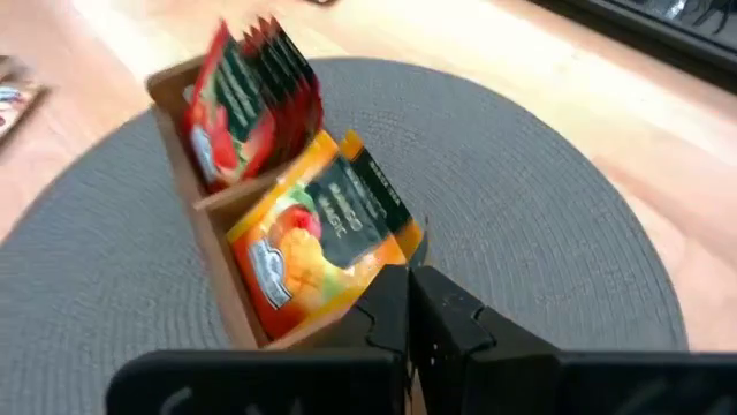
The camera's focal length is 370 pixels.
- What depth does the camera see the point at (59, 296) at? Report lengths in centimetres. No need to be exact. Answer in a sentence.
- The point at (59, 296) lies at roughly 21 cm from the camera.
- The point at (541, 98) to the point at (134, 242), how far? Report lengths in centimetres. No need to be exact. Answer in a sentence.
- The real-world distance between the point at (541, 98) and the point at (134, 242) is approximately 29 cm.
- Please compute the straight-line distance between the point at (691, 87) and the point at (116, 337). Report lengths in centimetres. No need to be exact. Answer in a sentence.
- As the crow flies, the point at (691, 87) to the point at (116, 337) is 40 cm.
- Depth estimate for the point at (116, 337), please. Report lengths in centimetres. No need to be exact. Answer in a sentence.
- The point at (116, 337) has a depth from the camera of 19 cm.
- Depth reading at the point at (134, 242)? Report lengths in centimetres. No need to be exact. Answer in a sentence.
- As far as I can tell, the point at (134, 242) is 22 cm from the camera.
- Using depth, how far is the point at (59, 296) from the point at (485, 220)? Report lengths in centimetres. No need to be exact. Answer in a sentence.
- From the point at (59, 296) to the point at (485, 220) it is 24 cm.
- Quick sanity check: the point at (541, 98) more than 60 cm out from the camera? (yes/no)
- no
- depth of the point at (485, 220)
Report lengths in centimetres. No need to be exact. Answer in a sentence.
- The estimated depth of the point at (485, 220) from the camera is 22 cm.
